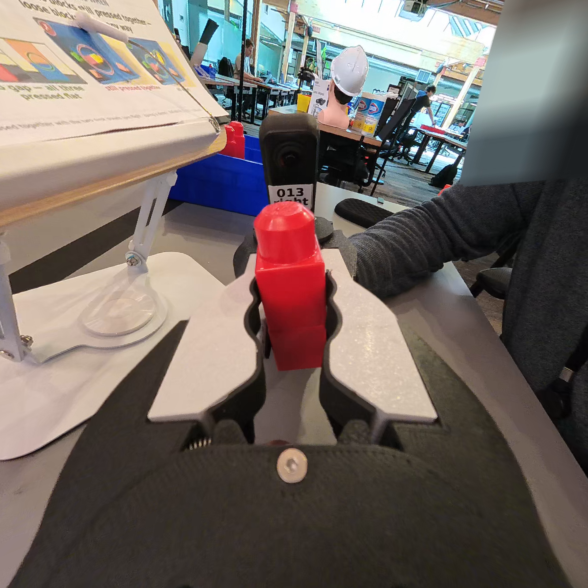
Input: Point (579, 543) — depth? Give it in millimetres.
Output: about 193 millimetres
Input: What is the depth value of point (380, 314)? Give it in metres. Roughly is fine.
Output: about 0.10 metres
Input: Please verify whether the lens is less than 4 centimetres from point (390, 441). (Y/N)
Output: N
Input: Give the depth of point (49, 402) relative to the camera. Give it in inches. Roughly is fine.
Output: about 7 inches
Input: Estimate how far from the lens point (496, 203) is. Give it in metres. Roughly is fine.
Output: about 0.36 metres
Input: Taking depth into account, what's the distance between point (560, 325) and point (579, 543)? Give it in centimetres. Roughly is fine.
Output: about 20 centimetres
